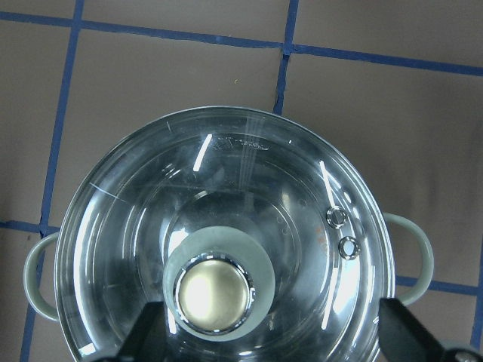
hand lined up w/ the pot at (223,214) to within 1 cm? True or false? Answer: false
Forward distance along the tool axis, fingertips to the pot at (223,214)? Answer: I'd say 0.182 m.
